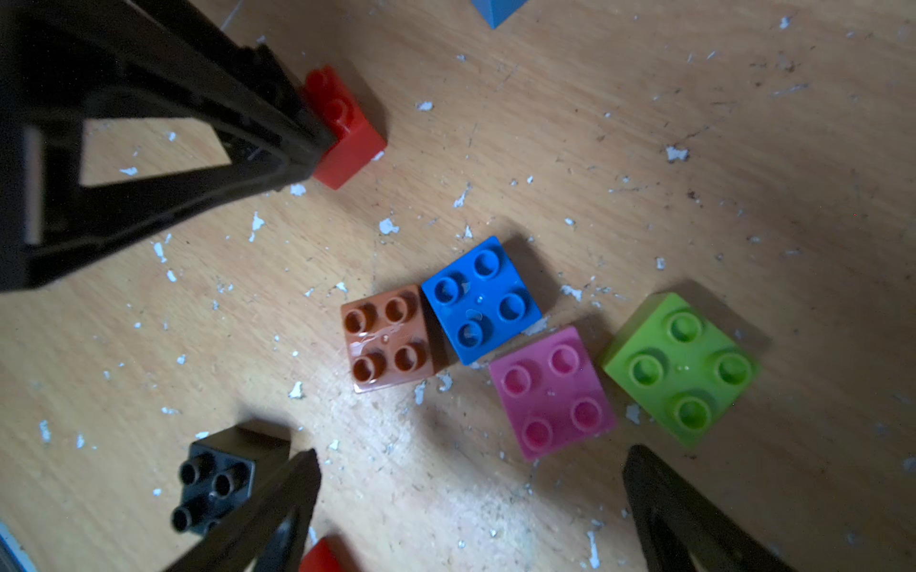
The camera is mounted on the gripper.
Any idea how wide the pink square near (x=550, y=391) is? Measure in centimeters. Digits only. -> 3.1
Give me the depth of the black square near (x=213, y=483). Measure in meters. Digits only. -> 0.119
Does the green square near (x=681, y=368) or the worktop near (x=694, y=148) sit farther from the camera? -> worktop
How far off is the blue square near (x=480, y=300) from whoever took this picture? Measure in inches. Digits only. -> 4.3
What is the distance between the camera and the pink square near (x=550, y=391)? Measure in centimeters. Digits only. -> 10.4
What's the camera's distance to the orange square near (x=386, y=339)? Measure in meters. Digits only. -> 0.115
